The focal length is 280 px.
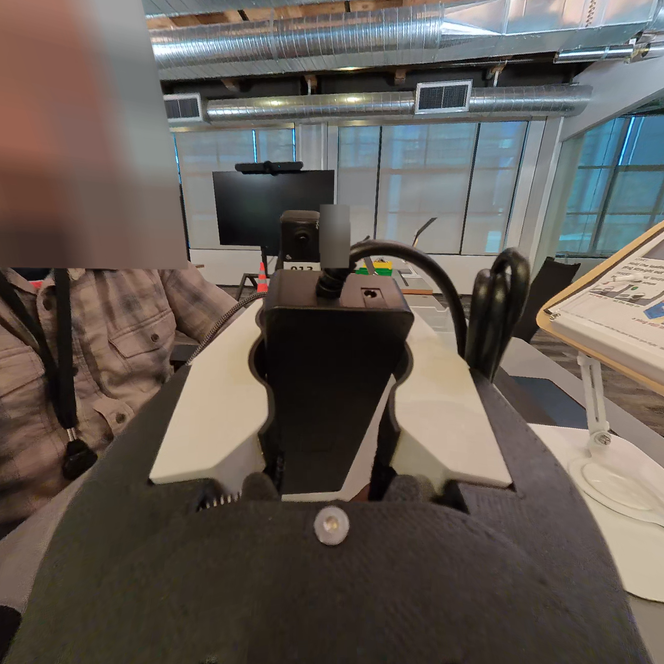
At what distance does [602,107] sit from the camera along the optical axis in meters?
3.38

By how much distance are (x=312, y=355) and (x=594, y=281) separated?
0.47 metres

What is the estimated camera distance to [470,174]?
469.5 centimetres

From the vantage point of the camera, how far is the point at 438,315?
0.75 m

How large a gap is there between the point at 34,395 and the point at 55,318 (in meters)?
0.08

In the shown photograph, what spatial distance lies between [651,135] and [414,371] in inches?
261.90

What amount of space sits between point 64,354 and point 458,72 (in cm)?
551.9

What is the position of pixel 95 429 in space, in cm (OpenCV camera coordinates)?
(-28.9, 11.9, 34.6)

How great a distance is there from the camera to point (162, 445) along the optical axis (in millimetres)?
66

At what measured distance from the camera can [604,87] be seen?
337.8 centimetres

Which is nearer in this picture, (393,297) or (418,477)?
(418,477)

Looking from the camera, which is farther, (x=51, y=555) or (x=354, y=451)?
(x=354, y=451)

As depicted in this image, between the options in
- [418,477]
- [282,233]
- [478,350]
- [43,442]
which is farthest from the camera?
[43,442]

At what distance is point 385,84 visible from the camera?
13.353 ft

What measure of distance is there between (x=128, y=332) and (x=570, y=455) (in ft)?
2.04

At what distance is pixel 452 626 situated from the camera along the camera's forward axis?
0.04 metres

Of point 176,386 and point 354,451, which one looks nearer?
point 176,386

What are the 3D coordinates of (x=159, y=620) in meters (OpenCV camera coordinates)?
(-0.024, 0.040, 0.040)

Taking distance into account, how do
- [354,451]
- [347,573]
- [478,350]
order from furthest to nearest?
[354,451]
[478,350]
[347,573]

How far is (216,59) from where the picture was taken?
2873 mm

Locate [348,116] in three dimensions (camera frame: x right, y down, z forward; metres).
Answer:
(0.235, -3.087, 4.058)

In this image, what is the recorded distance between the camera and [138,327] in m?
0.41

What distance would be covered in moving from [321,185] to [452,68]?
2.51 metres
